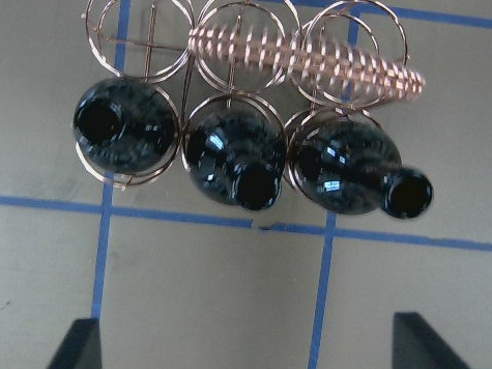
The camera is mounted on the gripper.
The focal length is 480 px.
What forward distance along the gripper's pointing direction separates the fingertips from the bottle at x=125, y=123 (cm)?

8.8 cm

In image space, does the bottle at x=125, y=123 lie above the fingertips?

yes

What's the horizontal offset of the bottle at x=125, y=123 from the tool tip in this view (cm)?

5.3 cm to the left

